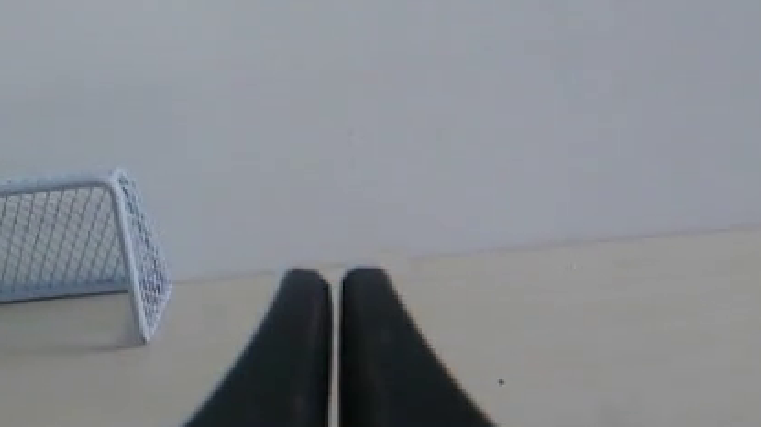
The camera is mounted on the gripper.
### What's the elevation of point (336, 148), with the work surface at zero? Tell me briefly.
Relative to the work surface, the height of point (336, 148) is 9.8 centimeters.

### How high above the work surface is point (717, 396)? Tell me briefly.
Point (717, 396) is 0.0 centimeters above the work surface.

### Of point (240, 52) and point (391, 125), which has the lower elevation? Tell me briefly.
The one that's lower is point (391, 125).

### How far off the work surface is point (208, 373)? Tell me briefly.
Relative to the work surface, the height of point (208, 373) is 0.0 centimeters.

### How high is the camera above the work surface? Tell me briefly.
The lens's height over the work surface is 32.1 centimeters.

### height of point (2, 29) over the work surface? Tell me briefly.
Measured up from the work surface, point (2, 29) is at 21.5 centimeters.

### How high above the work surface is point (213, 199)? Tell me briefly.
Point (213, 199) is 6.8 centimeters above the work surface.

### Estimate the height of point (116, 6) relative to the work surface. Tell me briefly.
Relative to the work surface, the height of point (116, 6) is 22.3 centimeters.

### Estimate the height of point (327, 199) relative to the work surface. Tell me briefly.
Relative to the work surface, the height of point (327, 199) is 5.8 centimeters.

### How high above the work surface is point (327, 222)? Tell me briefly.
Point (327, 222) is 3.9 centimeters above the work surface.

